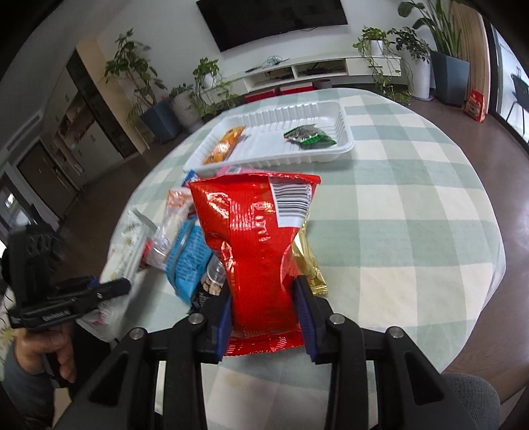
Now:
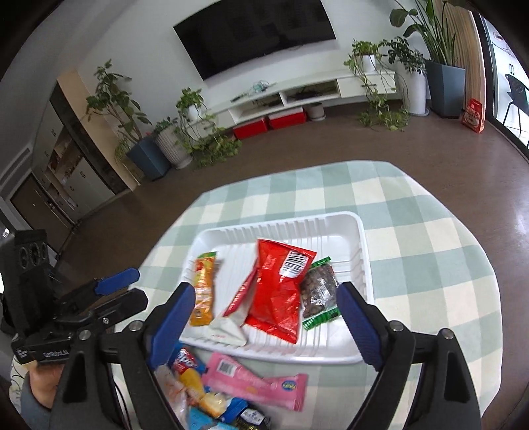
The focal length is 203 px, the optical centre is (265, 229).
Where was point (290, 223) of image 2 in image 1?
[291, 107]
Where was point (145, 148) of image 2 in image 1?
[159, 111]
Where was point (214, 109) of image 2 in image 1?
[229, 78]
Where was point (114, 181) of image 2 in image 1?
[124, 144]
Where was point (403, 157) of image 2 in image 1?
hidden
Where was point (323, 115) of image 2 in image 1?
hidden
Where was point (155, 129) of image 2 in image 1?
[171, 94]
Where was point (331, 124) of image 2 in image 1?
hidden
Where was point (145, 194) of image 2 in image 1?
[154, 157]
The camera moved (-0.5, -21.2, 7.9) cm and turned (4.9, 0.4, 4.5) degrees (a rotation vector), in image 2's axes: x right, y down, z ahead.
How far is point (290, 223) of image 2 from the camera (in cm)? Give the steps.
Same point in image 1: (291, 107)
Lens distortion: too large to triangulate
Depth by eye ≈ 29.9 cm
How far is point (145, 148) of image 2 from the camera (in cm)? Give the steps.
Same point in image 1: (159, 111)
Lens distortion: too large to triangulate
Depth by eye ≈ 188.9 cm
